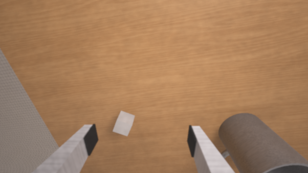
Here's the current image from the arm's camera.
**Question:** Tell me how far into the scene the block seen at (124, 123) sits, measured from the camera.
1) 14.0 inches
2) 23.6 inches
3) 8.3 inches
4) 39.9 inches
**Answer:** 3)

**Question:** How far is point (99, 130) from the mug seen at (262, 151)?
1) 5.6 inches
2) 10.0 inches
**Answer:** 2)

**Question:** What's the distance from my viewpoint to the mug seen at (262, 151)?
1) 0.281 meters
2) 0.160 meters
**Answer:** 2)

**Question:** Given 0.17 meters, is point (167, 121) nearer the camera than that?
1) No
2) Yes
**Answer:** 1)

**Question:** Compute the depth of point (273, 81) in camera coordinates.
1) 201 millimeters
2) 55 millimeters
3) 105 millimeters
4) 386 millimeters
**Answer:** 1)

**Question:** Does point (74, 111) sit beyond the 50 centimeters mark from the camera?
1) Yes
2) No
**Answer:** 2)

